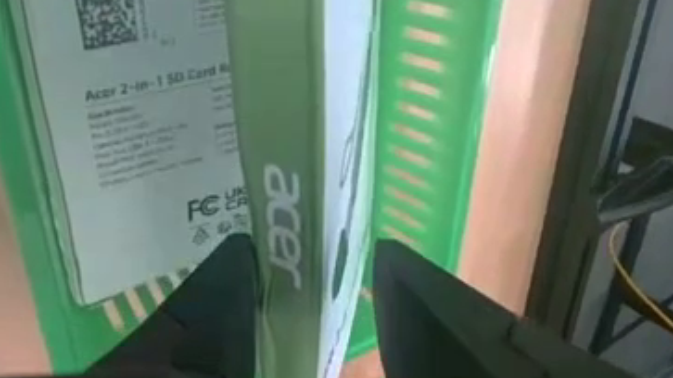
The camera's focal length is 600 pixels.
### What's the camera's distance to the spot at column 221, row 138? Measure in mm.
About 170 mm.

### Which is farther away in this picture, the spot at column 479, row 371 or the spot at column 43, row 99?
The spot at column 43, row 99.

### Give me the depth of the spot at column 616, row 304. Measure in mm.
About 2868 mm.

### camera to the spot at column 655, row 238 distance pls
Measure in mm.
About 2859 mm.

### camera to the spot at column 95, row 126 distance pls
Measure in mm.
About 148 mm.

### Estimate how far from the lens the spot at column 240, row 6 is. Measure in mm.
About 72 mm.

